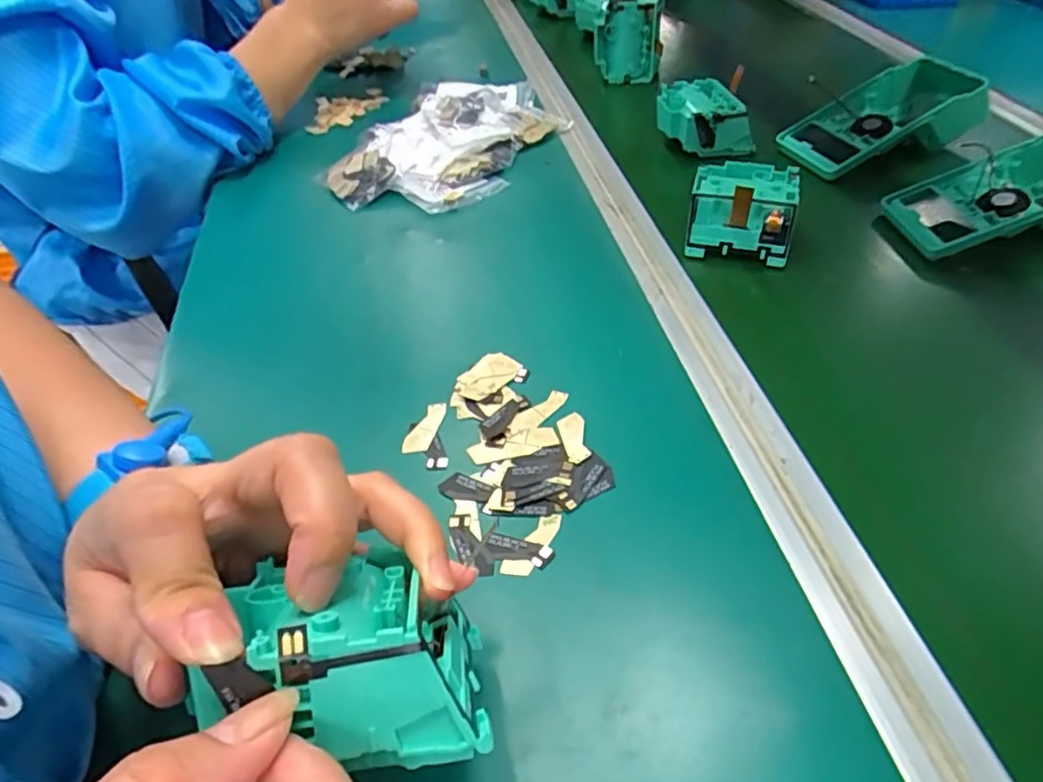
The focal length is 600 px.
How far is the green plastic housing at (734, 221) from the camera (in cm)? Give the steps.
Opposite edges: (690, 206), (795, 219)
Physical size ~ 7.8 cm
Size in pixels = sqrt((795 - 690)**2 + (219 - 206)**2) = 106 px
Depth = focal length * physical size / size in pixels = 600 * 7.8 / 106 = 44.2 cm
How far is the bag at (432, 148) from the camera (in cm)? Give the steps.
Opposite edges: (348, 209), (530, 90)
Physical size ~ 19.9 cm
Size in pixels = sqrt((530 - 348)**2 + (209 - 90)**2) = 217 px
Depth = focal length * physical size / size in pixels = 600 * 19.9 / 217 = 55.0 cm
